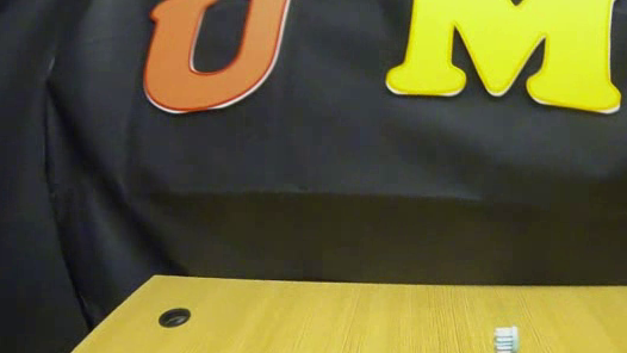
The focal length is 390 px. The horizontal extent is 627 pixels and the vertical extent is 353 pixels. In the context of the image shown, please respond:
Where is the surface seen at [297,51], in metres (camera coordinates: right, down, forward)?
(-0.039, -0.218, 0.566)

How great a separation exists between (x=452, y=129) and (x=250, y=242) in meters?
0.376

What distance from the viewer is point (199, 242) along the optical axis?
649mm

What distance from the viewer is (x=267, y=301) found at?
587 mm

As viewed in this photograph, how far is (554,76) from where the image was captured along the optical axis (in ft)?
1.557

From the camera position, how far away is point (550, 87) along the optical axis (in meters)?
0.480

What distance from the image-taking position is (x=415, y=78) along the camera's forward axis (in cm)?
53.1

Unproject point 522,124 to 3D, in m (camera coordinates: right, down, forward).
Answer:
(0.297, -0.103, 0.505)

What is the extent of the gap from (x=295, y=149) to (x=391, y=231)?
20.9 centimetres

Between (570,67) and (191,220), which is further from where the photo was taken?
(191,220)

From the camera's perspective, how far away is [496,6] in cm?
48.0

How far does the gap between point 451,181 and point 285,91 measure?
0.298 m

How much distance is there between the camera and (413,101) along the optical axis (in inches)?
21.30

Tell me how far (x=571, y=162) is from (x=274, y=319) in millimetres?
530

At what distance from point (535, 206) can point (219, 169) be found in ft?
1.657

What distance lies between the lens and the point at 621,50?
43.4 cm

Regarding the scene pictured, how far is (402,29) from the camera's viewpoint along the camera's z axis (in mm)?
527

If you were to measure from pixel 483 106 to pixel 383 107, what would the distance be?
0.145 meters

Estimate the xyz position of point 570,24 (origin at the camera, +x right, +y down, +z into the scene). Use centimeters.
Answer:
(34.2, -29.7, 45.0)
